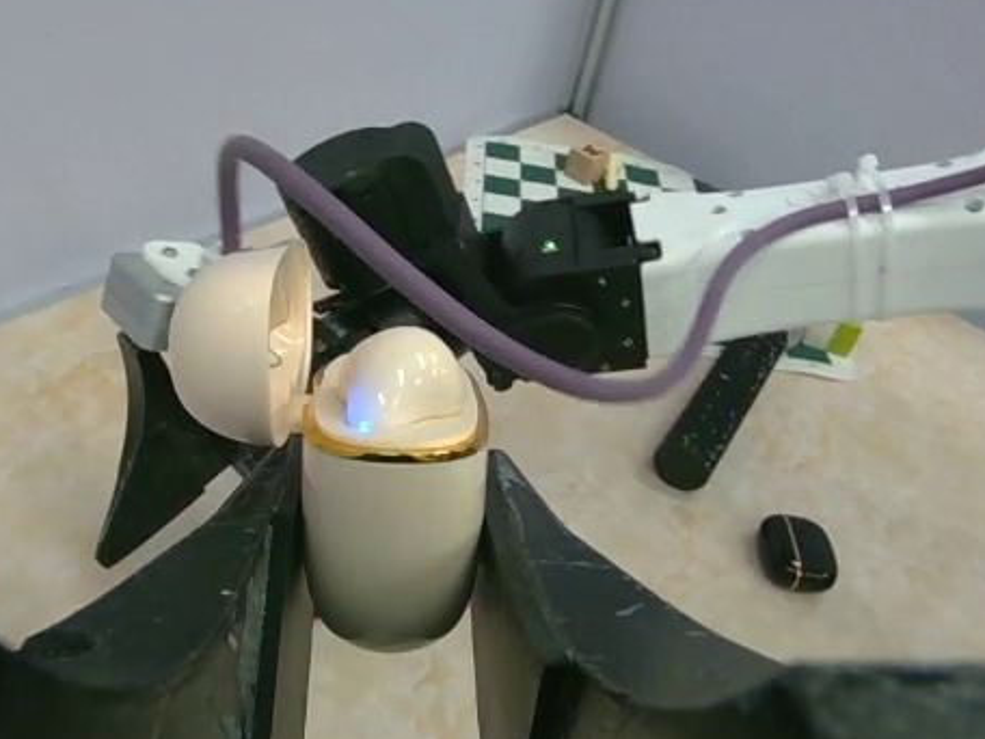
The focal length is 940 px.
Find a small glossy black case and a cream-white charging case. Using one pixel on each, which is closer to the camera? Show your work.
Small glossy black case: pixel (795, 549), depth ≈ 57.6 cm
Cream-white charging case: pixel (394, 526), depth ≈ 10.5 cm
Compare the depths: 10.5 < 57.6
Closer: cream-white charging case
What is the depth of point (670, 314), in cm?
39.8
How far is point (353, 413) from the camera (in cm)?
10.8
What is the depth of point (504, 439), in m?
0.653
